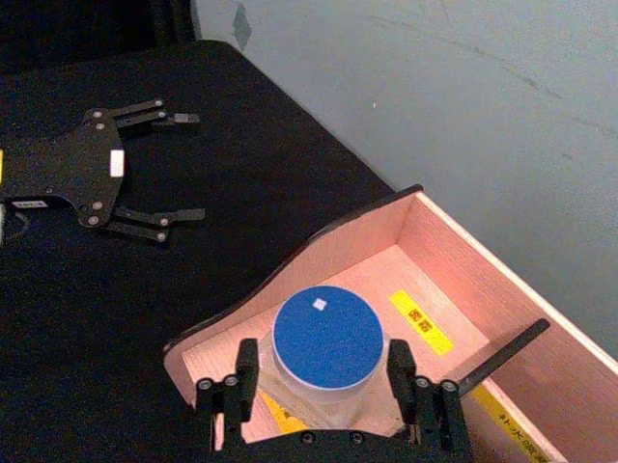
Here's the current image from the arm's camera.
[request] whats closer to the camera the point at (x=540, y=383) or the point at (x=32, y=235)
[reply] point at (x=540, y=383)
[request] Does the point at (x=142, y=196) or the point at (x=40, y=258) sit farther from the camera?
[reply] point at (x=142, y=196)
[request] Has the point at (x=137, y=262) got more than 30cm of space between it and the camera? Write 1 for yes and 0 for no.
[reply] 1
